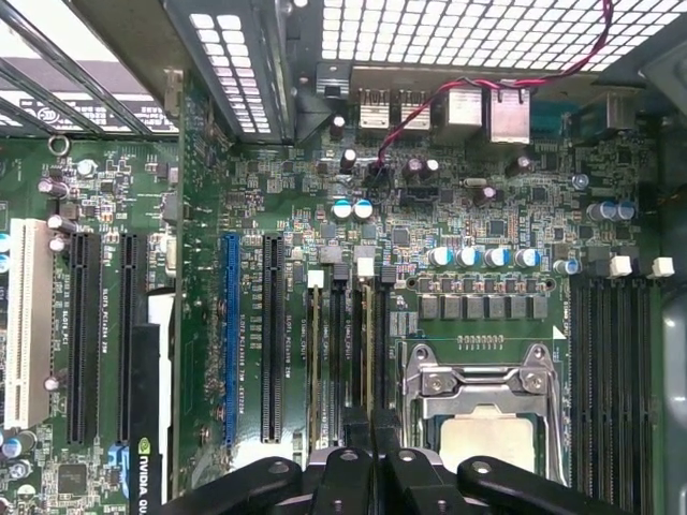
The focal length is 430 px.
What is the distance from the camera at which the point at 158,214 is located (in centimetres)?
19.1

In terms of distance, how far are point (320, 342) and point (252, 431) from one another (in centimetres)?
5.0

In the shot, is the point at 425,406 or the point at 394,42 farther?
the point at 425,406

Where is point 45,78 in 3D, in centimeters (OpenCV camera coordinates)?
(-9.6, -6.0, 13.6)

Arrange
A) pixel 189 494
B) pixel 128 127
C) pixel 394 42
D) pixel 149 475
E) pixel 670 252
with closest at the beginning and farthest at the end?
pixel 189 494, pixel 149 475, pixel 394 42, pixel 128 127, pixel 670 252

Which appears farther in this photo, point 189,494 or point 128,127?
point 128,127

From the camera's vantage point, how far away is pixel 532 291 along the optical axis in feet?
0.652

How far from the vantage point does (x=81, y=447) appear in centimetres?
18.5

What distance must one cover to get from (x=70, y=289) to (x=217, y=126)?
0.097m

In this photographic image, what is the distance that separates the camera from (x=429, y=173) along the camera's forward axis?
0.192 meters

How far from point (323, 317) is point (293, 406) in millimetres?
42

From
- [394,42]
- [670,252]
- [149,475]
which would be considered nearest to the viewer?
[149,475]

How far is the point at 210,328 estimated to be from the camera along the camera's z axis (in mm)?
153

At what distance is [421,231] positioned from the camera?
19.8 centimetres

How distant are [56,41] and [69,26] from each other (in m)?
0.011

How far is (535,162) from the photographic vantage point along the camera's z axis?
0.667ft

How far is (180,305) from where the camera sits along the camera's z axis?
4.80 inches

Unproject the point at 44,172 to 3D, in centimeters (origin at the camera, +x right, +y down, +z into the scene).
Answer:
(-13.3, -4.1, 18.8)

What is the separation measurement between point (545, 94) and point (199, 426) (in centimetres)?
19.0

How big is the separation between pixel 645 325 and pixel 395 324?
11.9 centimetres

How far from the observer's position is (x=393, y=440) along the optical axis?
13.0 cm

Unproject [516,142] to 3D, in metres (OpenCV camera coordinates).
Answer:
(0.071, -0.050, 0.172)

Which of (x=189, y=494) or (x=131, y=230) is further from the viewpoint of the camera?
(x=131, y=230)
